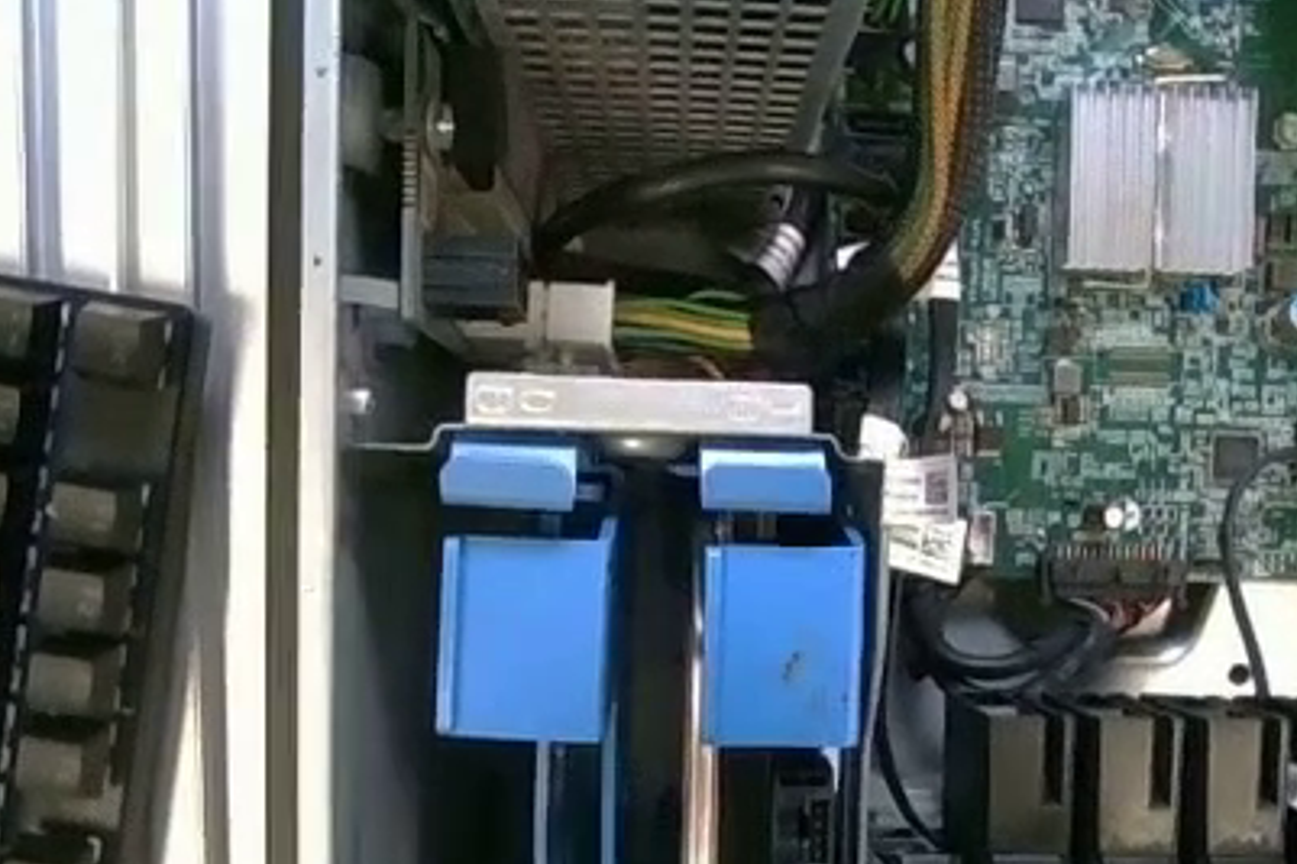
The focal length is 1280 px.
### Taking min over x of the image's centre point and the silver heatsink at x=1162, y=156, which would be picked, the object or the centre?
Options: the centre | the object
the centre

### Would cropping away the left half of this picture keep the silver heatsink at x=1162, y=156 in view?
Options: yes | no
yes

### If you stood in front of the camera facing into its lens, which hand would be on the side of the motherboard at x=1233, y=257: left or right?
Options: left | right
left

